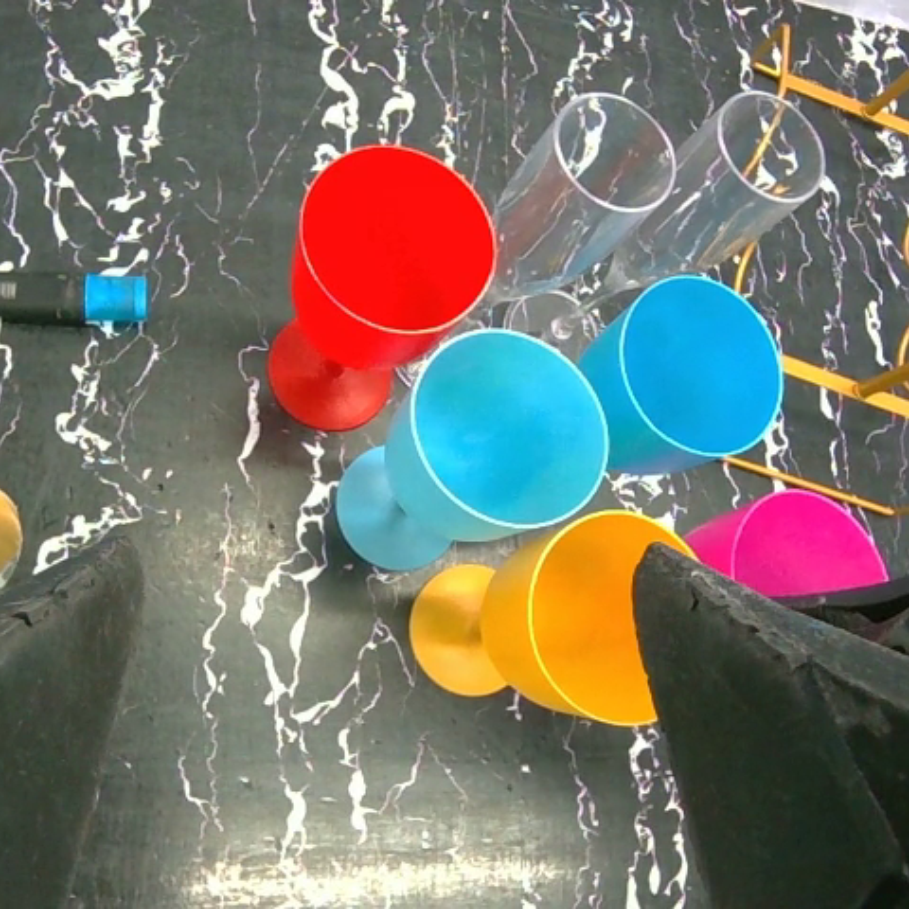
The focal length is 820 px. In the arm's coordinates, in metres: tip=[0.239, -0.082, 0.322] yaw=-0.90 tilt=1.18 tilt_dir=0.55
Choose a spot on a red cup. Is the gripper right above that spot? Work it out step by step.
Red cup: at (392, 264)
Going straight down, the gripper lands at: (228, 650)
Gap right in the picture ≈ 0.057 m
Gap up in the picture ≈ 0.176 m
Picture right, in the arm's axes = (cos(yaw), sin(yaw)) = (cos(-0.90), sin(-0.90)) = (0.622, -0.783)
Picture up, in the arm's axes = (-sin(yaw), cos(yaw)) = (0.783, 0.622)
Move = gap right × picture right + gap up × picture up = 0.057 × (0.622, -0.783) + 0.176 × (0.783, 0.622) = (0.173, 0.065) m
Goal = tip + move = (0.239, -0.082) + (0.173, 0.065) = (0.412, -0.017) m
Distance to move = √(0.173² + 0.065²) = 0.185 m
Lined up (within 0.02 m)? 0.185 ≥ 0.02, so no
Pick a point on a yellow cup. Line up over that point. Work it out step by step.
Yellow cup: at (527, 625)
Going straight down, the gripper lands at: (228, 650)
Gap right in the picture ≈ 0.094 m
Gap up in the picture ≈ 0.002 m
Picture right, in the arm's axes = (cos(yaw), sin(yaw)) = (cos(-0.90), sin(-0.90)) = (0.622, -0.783)
Picture up, in the arm's axes = (-sin(yaw), cos(yaw)) = (0.783, 0.622)
Move = gap right × picture right + gap up × picture up = 0.094 × (0.622, -0.783) + 0.002 × (0.783, 0.622) = (0.060, -0.072) m
Goal = tip + move = (0.239, -0.082) + (0.060, -0.072) = (0.299, -0.154) m
Distance to move = √(0.060² + (-0.072)²) = 0.094 m
Lined up to begin with (within 0.02 m)? 0.094 ≥ 0.02, so no
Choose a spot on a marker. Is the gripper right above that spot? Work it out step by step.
Marker: at (42, 298)
Going straight down, the gripper lands at: (228, 650)
Gap right in the picture ≈ -0.112 m
Gap up in the picture ≈ 0.182 m
Picture right, in the arm's axes = (cos(yaw), sin(yaw)) = (cos(-0.90), sin(-0.90)) = (0.622, -0.783)
Picture up, in the arm's axes = (-sin(yaw), cos(yaw)) = (0.783, 0.622)
Move = gap right × picture right + gap up × picture up = -0.112 × (0.622, -0.783) + 0.182 × (0.783, 0.622) = (0.073, 0.201) m
Goal = tip + move = (0.239, -0.082) + (0.073, 0.201) = (0.312, 0.119) m
Distance to move = √(0.073² + 0.201²) = 0.214 m
Lined up (within 0.02 m)? 0.214 ≥ 0.02, so no
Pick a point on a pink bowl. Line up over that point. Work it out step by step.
Pink bowl: at (788, 544)
Going straight down, the gripper lands at: (228, 650)
Gap right in the picture ≈ 0.243 m
Gap up in the picture ≈ 0.045 m
Picture right, in the arm's axes = (cos(yaw), sin(yaw)) = (cos(-0.90), sin(-0.90)) = (0.622, -0.783)
Picture up, in the arm's axes = (-sin(yaw), cos(yaw)) = (0.783, 0.622)
Move = gap right × picture right + gap up × picture up = 0.243 × (0.622, -0.783) + 0.045 × (0.783, 0.622) = (0.186, -0.162) m
Goal = tip + move = (0.239, -0.082) + (0.186, -0.162) = (0.425, -0.244) m
Distance to move = √(0.186² + (-0.162)²) = 0.247 m
Lined up to begin with (within 0.02 m)? 0.247 ≥ 0.02, so no
